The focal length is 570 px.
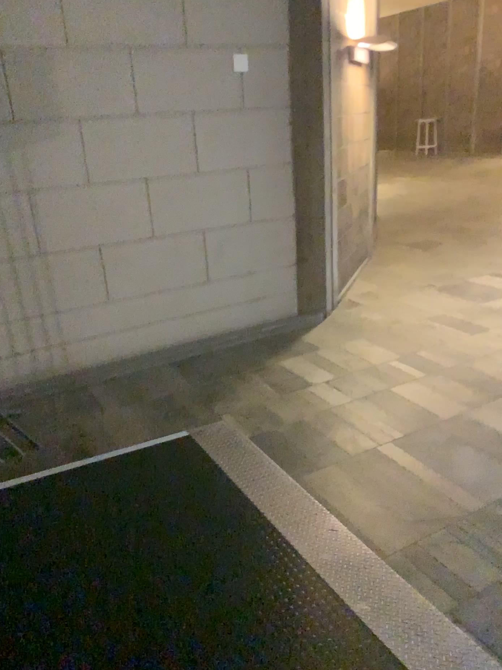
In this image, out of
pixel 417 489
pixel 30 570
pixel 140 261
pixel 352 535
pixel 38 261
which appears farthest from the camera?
pixel 140 261

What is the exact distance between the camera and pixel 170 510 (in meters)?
2.46

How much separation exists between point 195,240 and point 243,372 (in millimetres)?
1073

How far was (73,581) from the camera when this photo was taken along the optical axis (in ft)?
6.82

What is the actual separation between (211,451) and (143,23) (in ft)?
8.77

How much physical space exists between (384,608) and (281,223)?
3.13 m

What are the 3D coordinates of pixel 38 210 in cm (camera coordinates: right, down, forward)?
(-133, -78, 359)

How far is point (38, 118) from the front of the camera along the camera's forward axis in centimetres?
344

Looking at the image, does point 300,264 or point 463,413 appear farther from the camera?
point 300,264

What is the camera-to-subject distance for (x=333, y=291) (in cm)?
491

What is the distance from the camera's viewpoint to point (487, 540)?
2.22 metres

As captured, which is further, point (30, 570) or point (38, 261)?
point (38, 261)

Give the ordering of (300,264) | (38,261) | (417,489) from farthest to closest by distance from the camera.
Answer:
(300,264), (38,261), (417,489)

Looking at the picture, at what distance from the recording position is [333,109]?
14.5 ft

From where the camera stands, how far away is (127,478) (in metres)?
2.71

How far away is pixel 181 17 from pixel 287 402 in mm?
2563

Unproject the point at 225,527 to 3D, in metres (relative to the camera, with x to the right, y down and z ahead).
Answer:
(-0.11, 0.78, 2.36)

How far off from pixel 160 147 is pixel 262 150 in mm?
806

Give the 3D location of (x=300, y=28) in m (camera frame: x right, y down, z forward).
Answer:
(0.35, -2.18, 4.05)

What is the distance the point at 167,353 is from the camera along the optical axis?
4.22m

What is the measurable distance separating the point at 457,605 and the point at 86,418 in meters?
2.21

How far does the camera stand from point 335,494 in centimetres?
256

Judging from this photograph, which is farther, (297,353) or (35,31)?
(297,353)
